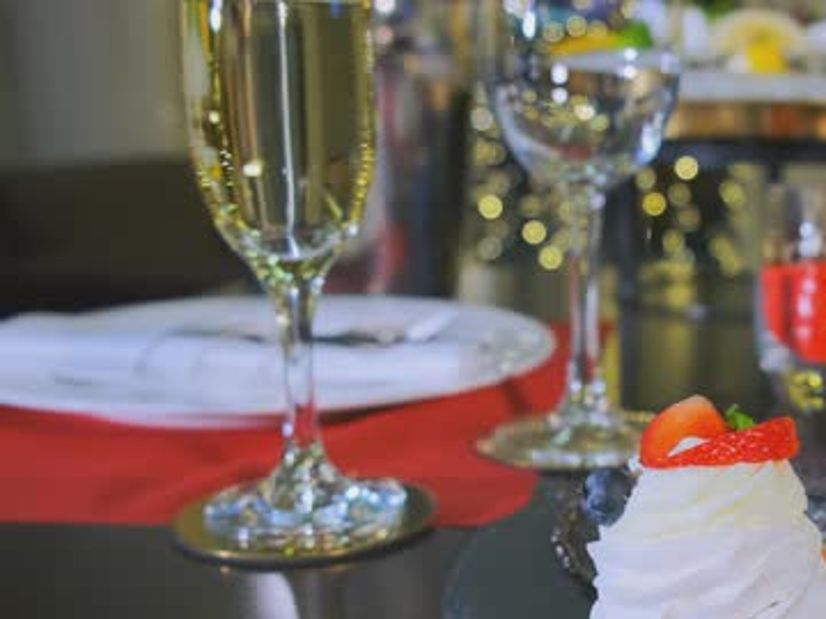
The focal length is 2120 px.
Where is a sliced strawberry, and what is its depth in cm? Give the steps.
Location: (739, 448)
Edge pixels: (645, 466), (797, 434)
Apparent size = √((797 − 645)² + (466 − 434)²) = 155 px
Real size ≈ 3.8 cm
Depth = focal length × real size ÷ apparent size = 2120 × 3.8 ÷ 155 = 52.0 cm
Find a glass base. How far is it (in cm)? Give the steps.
Location: (304, 516)
Edge pixels: (175, 528), (434, 505)
Apparent size = √((434 − 175)² + (528 − 505)²) = 260 px
Real size ≈ 7.8 cm
Depth = focal length × real size ÷ apparent size = 2120 × 7.8 ÷ 260 = 63.6 cm
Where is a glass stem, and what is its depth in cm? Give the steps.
Location: (297, 395)
Edge pixels: (294, 273), (301, 512)
Apparent size = √((301 − 294)² + (512 − 273)²) = 239 px
Real size ≈ 7.4 cm
Depth = focal length × real size ÷ apparent size = 2120 × 7.4 ÷ 239 = 65.6 cm
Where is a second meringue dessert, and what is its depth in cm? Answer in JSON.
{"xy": [714, 558], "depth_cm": 51.1}
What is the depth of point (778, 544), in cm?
51.4
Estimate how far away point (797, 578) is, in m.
0.515
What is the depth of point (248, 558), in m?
0.603
